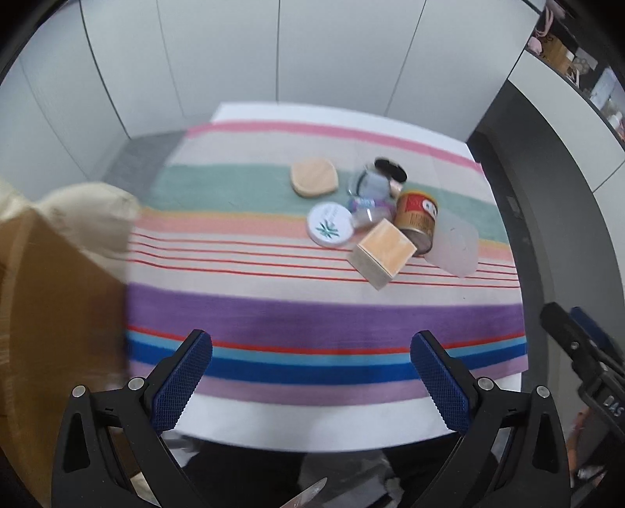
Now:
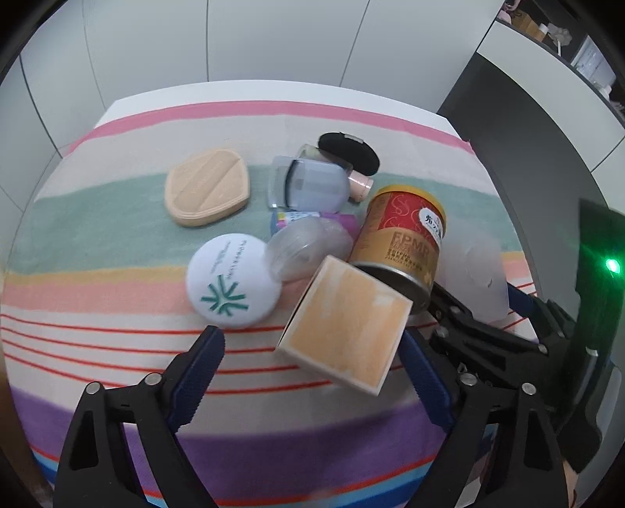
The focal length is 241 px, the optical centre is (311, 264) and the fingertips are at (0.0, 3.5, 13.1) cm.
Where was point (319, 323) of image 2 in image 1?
[375, 242]
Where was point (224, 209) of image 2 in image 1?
[326, 190]
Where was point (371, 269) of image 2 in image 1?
[402, 229]
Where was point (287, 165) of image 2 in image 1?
[360, 173]
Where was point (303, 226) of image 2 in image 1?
[366, 206]
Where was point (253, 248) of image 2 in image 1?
[342, 211]
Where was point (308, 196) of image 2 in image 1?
[369, 191]
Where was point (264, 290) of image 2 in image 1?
[347, 230]
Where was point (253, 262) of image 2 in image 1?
[342, 216]
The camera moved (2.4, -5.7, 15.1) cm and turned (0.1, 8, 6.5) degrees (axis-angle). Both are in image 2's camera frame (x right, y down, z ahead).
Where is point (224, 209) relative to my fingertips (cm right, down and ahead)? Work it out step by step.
In image 1: (326, 190)
Lens distortion: too large to triangulate
Estimated depth ≈ 14.8 cm
Right of the camera ≈ -5.7 cm
Down from the camera ≈ -3.6 cm
Offset = (right, down, depth) - fingertips = (-5.7, -3.6, 14.8) - (0.0, 3.5, 13.1) = (-5.7, -7.1, 1.7) cm
Between the fingers? no
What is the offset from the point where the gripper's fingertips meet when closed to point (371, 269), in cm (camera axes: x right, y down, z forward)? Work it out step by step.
In image 1: (402, 229)
Lens distortion: too large to triangulate
Estimated depth ≈ 11.8 cm
Right of the camera = (x - centre x) * depth / focal length = (371 - 311) * 11.8 / 241 = 2.9 cm
Down from the camera = (y - centre y) * depth / focal length = (269 - 264) * 11.8 / 241 = 0.2 cm
Offset = (right, down, depth) - fingertips = (2.9, 0.2, 11.8) - (0.0, 3.5, 13.1) = (2.9, -3.3, -1.3) cm
Between the fingers? no
